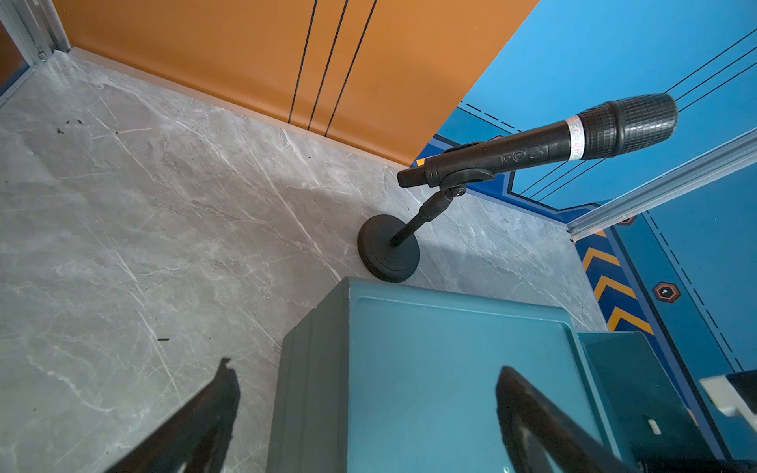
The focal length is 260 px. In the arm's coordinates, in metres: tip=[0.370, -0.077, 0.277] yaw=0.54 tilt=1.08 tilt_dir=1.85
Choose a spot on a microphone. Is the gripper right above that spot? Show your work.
Microphone: pixel (624, 125)
Going straight down, the gripper lands at: (322, 390)
Offset right in the picture ≈ 0.200 m
Offset up in the picture ≈ 0.175 m
Picture right, in the arm's axes = (cos(yaw), sin(yaw)) = (cos(0.54), sin(0.54)) = (0.858, 0.514)
Picture up, in the arm's axes = (-sin(yaw), cos(yaw)) = (-0.514, 0.858)
Move = offset right × picture right + offset up × picture up = 0.200 × (0.858, 0.514) + 0.175 × (-0.514, 0.858) = (0.082, 0.253) m
Goal = tip + move = (0.370, -0.077) + (0.082, 0.253) = (0.452, 0.176) m
Length of the move = √(0.082² + 0.253²) = 0.266 m
Lined up (within 0.02 m)? 0.266 ≥ 0.02, so no
